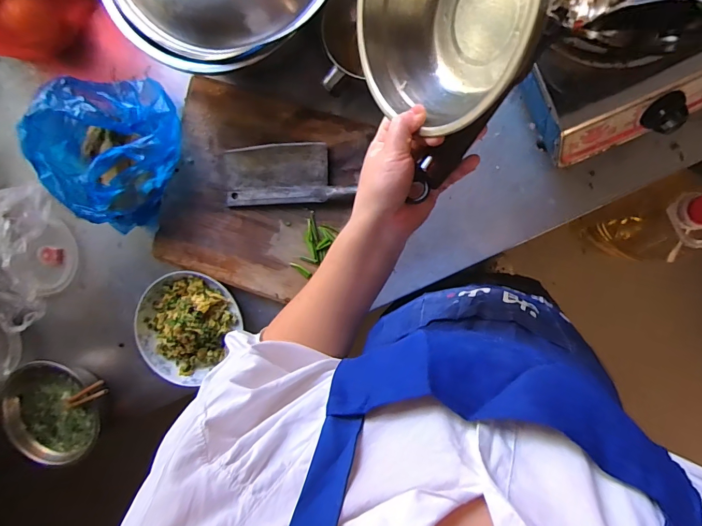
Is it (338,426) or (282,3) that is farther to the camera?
(282,3)

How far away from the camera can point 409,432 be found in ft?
0.779

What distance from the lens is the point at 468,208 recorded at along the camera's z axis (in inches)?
24.10

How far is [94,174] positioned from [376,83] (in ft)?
1.476

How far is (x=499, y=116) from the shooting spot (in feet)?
1.917

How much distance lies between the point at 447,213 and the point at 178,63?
439 mm

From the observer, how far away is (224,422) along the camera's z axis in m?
0.269

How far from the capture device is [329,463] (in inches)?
8.96

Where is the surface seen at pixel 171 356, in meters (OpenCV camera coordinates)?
(-0.310, 0.163, 0.714)

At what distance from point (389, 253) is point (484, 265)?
1.008 metres

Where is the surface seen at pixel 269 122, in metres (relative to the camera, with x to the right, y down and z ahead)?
(-0.128, -0.224, 0.641)

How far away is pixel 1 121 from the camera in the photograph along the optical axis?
799mm

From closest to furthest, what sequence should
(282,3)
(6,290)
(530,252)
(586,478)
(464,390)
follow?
1. (586,478)
2. (464,390)
3. (282,3)
4. (6,290)
5. (530,252)

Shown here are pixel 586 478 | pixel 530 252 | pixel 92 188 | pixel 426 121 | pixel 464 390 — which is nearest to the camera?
pixel 586 478

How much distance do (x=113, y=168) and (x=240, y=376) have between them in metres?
0.490

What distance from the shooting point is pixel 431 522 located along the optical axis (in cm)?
18.9

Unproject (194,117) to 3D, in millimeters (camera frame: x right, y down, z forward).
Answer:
(-254, -240, 670)

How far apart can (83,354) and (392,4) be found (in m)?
0.825

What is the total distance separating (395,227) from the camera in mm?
355

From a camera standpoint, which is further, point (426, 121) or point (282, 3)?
point (282, 3)

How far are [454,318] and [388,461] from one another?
10.68 inches

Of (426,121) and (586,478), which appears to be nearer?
(586,478)

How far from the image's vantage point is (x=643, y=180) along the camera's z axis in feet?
1.886
